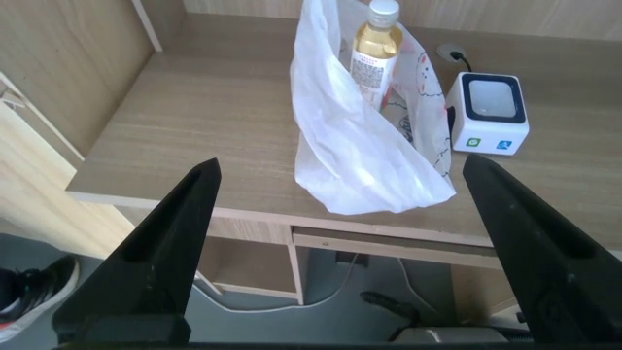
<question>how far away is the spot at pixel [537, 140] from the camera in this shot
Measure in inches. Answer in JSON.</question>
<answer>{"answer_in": 20.1}</answer>
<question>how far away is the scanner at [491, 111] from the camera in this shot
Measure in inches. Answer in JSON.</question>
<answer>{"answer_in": 18.3}</answer>
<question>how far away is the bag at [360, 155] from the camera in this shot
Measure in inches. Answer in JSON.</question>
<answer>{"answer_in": 15.5}</answer>
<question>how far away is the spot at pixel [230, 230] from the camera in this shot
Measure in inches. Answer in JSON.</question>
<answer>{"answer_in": 21.4}</answer>
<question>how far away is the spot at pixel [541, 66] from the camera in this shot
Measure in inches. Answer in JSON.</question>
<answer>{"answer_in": 24.1}</answer>
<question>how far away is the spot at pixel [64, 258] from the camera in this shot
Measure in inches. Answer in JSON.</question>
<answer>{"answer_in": 44.6}</answer>
